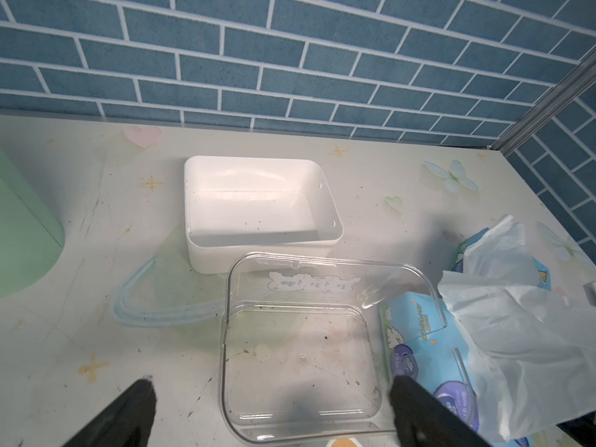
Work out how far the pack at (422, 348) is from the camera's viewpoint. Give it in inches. Approximately 9.6 inches.
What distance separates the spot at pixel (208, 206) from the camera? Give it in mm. Approximately 339 millimeters.
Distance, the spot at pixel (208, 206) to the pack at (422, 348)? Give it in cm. Approximately 29.3 centimeters.
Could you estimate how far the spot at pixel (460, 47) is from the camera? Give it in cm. Approximately 48.8 centimeters.
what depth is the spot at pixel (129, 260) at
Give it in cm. Approximately 26.9 centimeters.
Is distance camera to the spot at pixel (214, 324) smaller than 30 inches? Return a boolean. True
